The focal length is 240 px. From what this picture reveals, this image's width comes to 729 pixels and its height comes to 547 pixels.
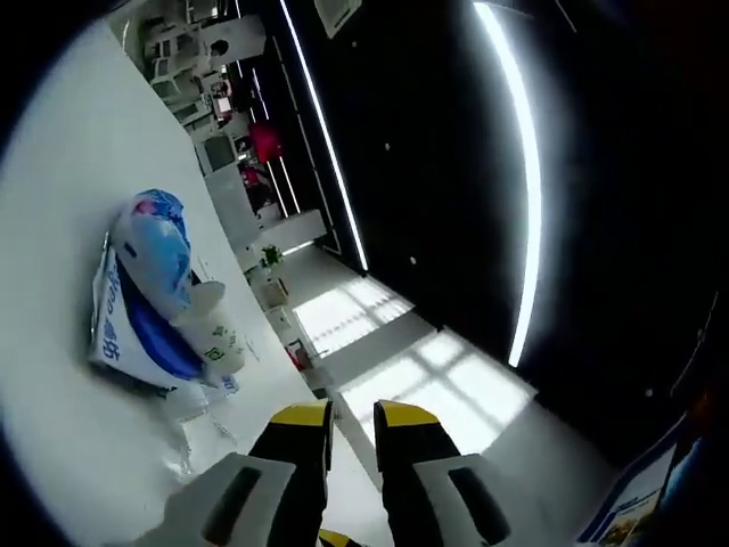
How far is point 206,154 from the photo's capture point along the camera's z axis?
6.128ft

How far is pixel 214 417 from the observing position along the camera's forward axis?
20.1 cm

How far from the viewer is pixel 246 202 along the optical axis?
1.185 metres

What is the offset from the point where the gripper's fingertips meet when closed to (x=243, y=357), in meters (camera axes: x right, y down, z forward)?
(-0.123, 0.023, 0.109)

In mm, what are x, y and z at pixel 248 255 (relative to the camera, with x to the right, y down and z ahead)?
(-1572, -477, 3156)

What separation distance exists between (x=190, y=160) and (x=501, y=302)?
2.921 metres

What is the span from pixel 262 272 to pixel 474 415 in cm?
348.8

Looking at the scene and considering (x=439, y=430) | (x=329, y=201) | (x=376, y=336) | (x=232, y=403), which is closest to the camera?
(x=439, y=430)

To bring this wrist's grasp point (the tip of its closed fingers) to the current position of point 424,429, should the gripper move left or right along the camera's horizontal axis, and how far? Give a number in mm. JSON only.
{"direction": "right", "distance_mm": 26}

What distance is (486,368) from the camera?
261.8 centimetres

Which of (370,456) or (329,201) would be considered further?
(329,201)

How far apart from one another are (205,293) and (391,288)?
14.805ft

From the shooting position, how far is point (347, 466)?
865 millimetres

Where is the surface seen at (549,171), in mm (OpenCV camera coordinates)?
(1471, -914, 1264)

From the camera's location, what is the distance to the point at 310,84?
3.189 m

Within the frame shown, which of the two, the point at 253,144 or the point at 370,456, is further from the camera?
the point at 253,144

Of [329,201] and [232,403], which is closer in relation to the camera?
[232,403]

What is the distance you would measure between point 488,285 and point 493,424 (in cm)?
156.6

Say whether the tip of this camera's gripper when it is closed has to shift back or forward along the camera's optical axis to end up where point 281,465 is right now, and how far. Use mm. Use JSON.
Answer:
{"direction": "back", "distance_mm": 66}

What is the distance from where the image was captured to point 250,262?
3234 millimetres

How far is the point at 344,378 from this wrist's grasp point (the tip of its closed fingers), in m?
3.152

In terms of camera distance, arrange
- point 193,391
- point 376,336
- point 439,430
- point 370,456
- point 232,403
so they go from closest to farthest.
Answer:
point 439,430 → point 193,391 → point 232,403 → point 370,456 → point 376,336

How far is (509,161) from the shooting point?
1.574 meters

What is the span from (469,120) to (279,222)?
4.713m

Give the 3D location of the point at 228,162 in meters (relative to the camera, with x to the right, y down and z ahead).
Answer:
(-1.393, -1.347, 2.028)

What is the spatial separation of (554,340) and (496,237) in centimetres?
125.5

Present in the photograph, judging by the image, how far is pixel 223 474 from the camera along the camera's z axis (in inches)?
1.85
